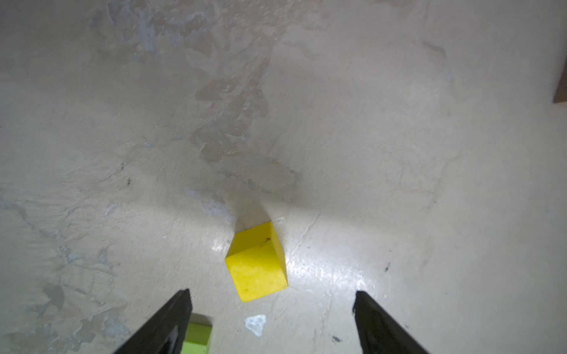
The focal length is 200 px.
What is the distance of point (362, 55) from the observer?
130mm

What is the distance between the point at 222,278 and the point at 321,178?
102 mm

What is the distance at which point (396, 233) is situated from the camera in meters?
0.145

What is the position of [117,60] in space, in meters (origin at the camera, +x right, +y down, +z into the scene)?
(-0.102, -0.069, 0.132)

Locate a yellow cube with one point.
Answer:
(256,263)

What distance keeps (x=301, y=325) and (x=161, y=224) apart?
0.128 metres

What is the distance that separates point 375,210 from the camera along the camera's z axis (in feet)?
0.468

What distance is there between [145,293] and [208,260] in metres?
0.056

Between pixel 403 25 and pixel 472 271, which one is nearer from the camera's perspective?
pixel 403 25

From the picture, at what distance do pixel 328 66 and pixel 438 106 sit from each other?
7.9cm

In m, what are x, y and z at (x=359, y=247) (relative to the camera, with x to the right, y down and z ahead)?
(0.064, 0.053, 0.146)

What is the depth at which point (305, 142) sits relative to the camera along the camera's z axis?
0.450ft

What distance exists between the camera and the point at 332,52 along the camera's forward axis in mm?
130

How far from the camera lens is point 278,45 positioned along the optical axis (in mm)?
130

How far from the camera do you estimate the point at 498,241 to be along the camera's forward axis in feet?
0.476

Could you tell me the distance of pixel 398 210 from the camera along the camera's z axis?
14.3cm
